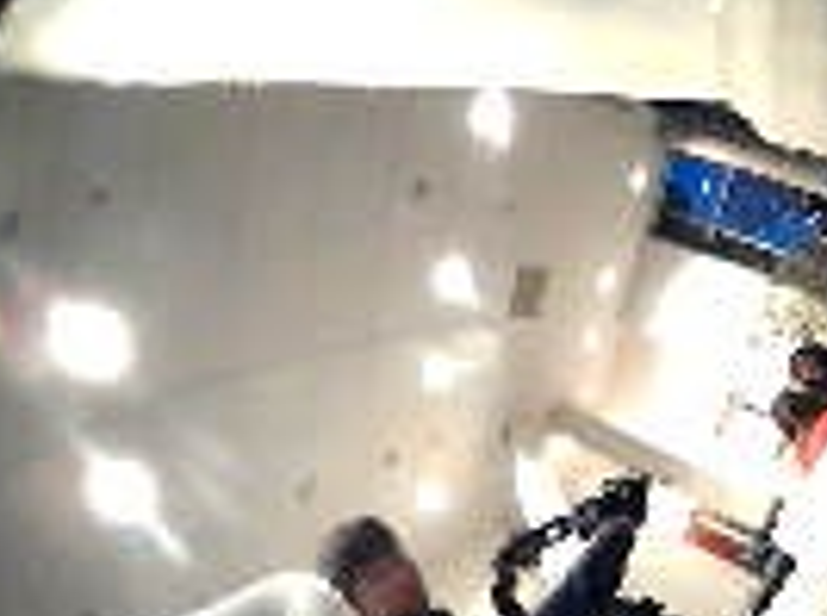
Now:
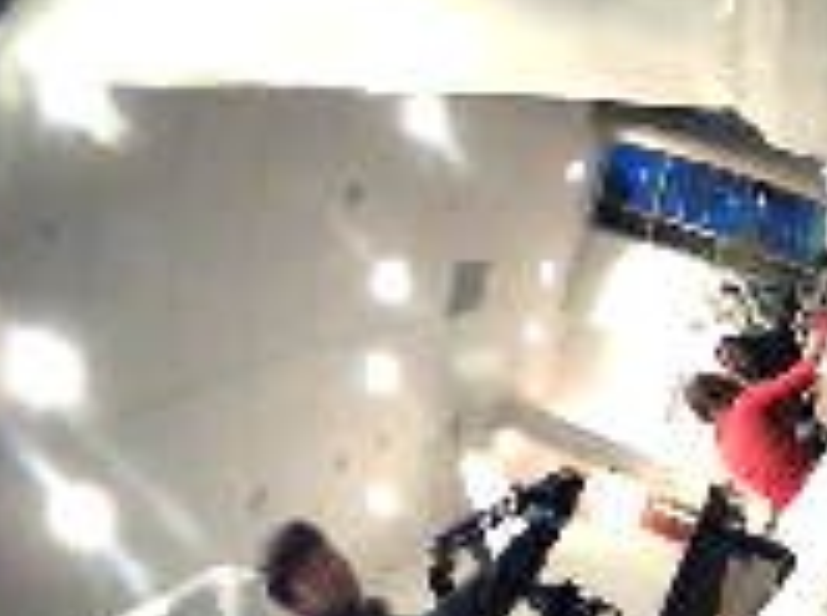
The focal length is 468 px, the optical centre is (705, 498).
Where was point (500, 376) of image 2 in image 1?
[554, 380]
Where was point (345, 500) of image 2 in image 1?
[394, 496]
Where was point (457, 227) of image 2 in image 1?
[519, 229]
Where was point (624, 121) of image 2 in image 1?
[687, 131]
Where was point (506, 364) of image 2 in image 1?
[561, 368]
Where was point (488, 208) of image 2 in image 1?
[550, 211]
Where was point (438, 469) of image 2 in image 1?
[488, 470]
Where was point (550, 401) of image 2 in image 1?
[602, 408]
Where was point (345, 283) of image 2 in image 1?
[405, 278]
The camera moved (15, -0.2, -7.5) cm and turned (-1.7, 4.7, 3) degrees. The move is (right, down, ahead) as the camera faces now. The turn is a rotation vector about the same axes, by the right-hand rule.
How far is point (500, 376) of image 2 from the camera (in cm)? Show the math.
Same point in image 1: (554, 380)
Lens distortion: too large to triangulate
Estimated depth ≈ 583.4 cm
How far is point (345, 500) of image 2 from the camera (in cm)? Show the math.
Same point in image 1: (394, 496)
Lens distortion: too large to triangulate
Estimated depth ≈ 389.9 cm
